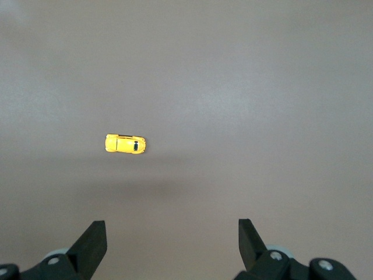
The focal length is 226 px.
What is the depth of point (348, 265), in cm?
63.3
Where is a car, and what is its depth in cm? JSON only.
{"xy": [125, 143], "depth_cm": 57.5}
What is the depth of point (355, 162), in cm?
61.0
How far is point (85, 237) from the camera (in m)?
0.125
